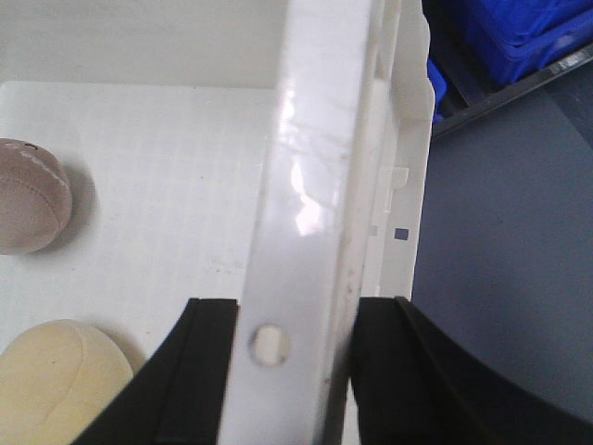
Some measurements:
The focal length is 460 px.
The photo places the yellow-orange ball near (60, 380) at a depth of 27.4 cm.
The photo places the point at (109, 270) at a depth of 34.6 cm.
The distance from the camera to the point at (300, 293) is 7.3 cm.
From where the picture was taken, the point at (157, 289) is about 33.2 cm away.
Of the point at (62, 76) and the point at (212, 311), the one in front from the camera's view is the point at (212, 311).
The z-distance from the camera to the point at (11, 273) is 36.9 cm.
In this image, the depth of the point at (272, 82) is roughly 31.6 cm.
